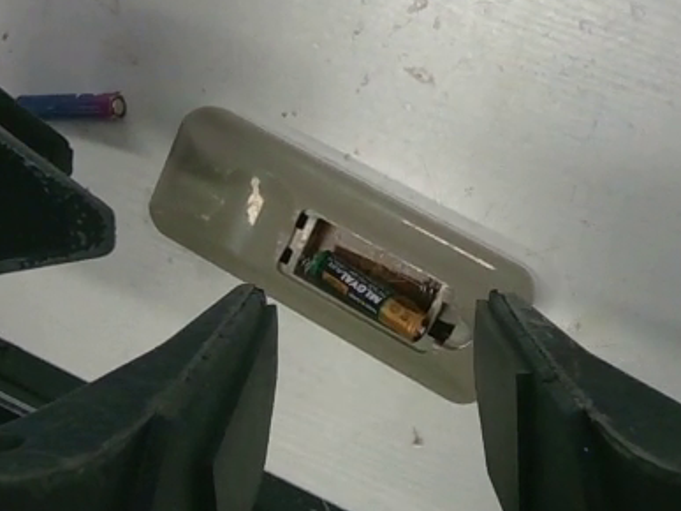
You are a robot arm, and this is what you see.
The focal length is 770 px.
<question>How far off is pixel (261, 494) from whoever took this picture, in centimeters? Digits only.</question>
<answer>30.0</answer>
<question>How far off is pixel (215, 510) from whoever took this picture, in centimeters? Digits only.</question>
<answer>10.2</answer>
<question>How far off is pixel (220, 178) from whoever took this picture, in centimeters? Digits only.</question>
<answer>25.8</answer>
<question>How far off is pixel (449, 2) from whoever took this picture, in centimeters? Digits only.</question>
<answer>24.1</answer>
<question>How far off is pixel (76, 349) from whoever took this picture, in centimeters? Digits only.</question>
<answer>31.4</answer>
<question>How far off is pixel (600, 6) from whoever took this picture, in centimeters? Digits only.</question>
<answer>22.6</answer>
